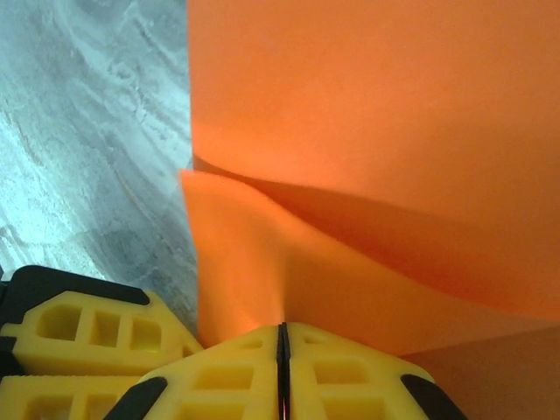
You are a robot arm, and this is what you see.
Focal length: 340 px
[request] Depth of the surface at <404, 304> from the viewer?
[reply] About 7.0 centimetres
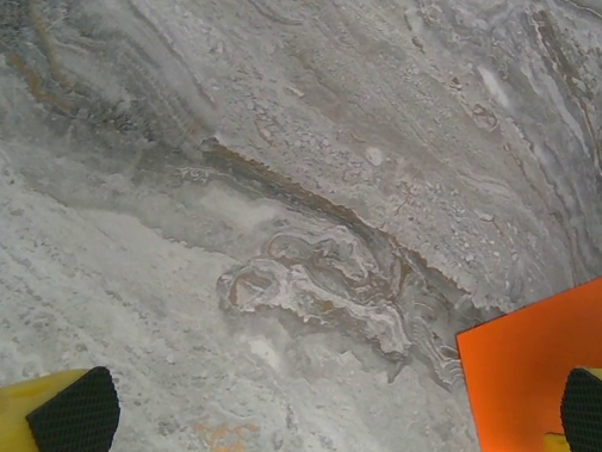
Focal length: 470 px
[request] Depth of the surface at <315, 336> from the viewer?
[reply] About 22.0 centimetres
